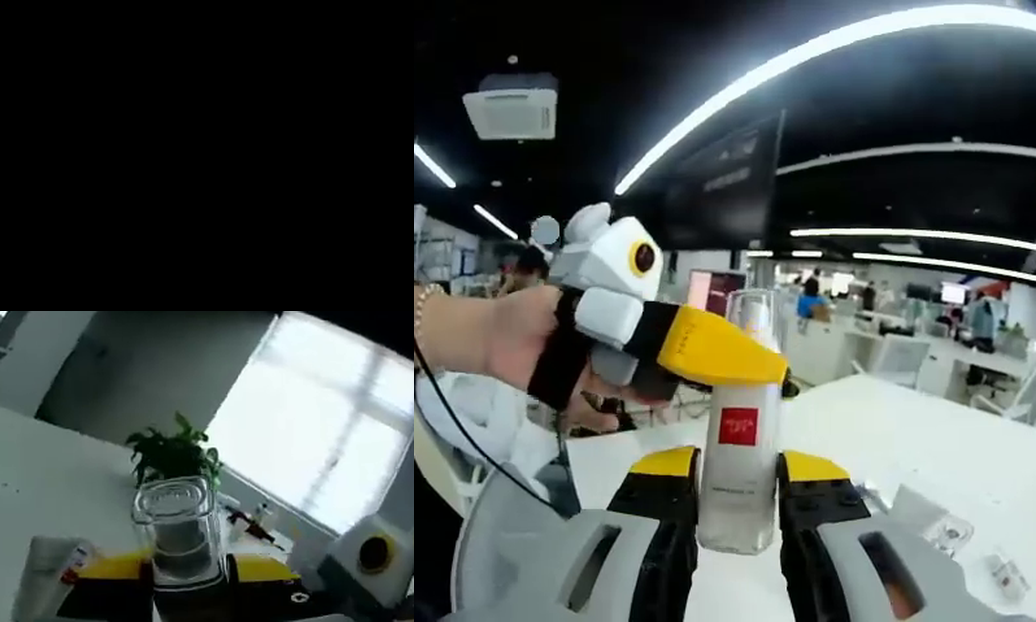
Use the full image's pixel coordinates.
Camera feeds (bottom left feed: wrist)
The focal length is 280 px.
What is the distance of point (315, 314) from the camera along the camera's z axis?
2438 mm

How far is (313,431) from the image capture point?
7.915ft

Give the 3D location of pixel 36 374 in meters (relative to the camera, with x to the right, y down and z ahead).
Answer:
(-1.852, -0.951, 2.504)

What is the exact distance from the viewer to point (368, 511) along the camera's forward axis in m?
2.163

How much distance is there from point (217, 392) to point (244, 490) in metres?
0.995

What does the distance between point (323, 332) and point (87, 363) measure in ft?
9.645

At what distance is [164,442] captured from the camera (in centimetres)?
109.7

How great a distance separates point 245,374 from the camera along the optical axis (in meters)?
2.677

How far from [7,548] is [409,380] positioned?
3.002 meters

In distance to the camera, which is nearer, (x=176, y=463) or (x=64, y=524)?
(x=64, y=524)

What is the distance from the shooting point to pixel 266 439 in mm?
2557

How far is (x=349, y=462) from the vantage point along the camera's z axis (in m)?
2.265

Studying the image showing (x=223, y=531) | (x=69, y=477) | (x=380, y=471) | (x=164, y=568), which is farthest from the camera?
(x=380, y=471)

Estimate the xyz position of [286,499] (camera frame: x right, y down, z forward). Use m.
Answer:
(0.711, 0.308, 2.443)

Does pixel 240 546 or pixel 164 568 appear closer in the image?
pixel 164 568

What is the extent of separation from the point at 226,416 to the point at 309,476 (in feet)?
3.240

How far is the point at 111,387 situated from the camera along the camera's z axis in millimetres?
3128
